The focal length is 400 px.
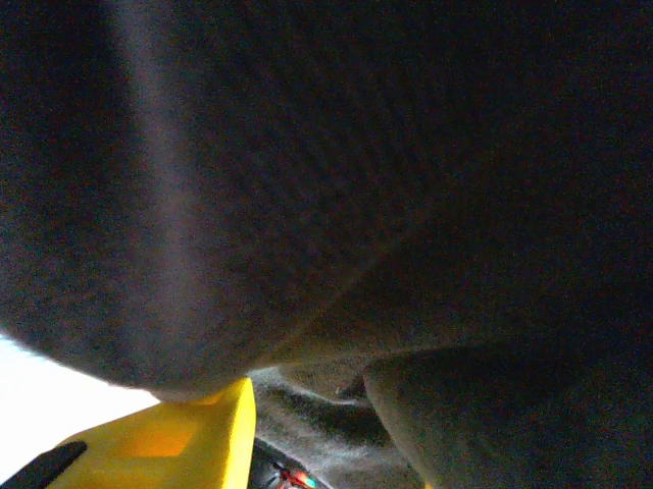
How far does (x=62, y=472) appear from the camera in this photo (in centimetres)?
5.6

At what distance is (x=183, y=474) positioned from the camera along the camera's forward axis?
0.181ft

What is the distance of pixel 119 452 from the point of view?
2.44 inches

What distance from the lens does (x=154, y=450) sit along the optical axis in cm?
7.1

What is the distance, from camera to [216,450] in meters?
0.064

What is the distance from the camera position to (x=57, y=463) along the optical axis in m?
0.058

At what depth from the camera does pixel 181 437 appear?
0.070m

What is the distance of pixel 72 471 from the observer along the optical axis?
5.6 cm
